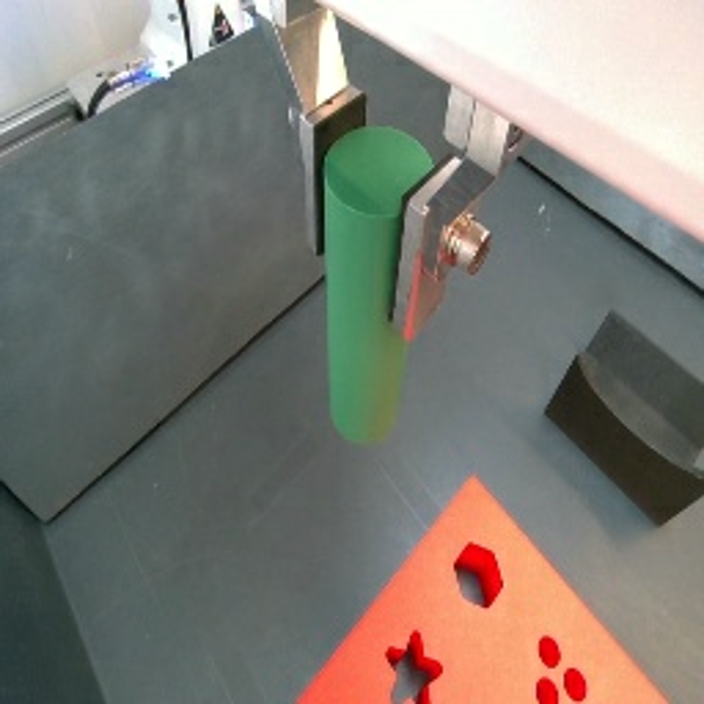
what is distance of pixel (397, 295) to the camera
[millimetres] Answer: 137 millimetres.
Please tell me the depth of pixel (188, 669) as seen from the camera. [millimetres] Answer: 331 millimetres.
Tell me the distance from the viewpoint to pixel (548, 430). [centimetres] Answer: 41.8 centimetres.
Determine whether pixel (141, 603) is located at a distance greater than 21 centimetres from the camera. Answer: Yes.
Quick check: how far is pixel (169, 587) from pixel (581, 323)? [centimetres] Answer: 45.9 centimetres.
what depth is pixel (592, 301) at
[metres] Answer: 0.487 metres.
